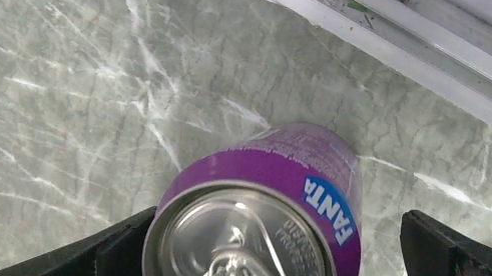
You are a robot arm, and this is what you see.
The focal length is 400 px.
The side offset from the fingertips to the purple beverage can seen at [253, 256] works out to 0.3 inches left.
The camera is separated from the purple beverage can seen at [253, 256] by 4.0 inches.
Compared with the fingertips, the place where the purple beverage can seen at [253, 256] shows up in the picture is lower.
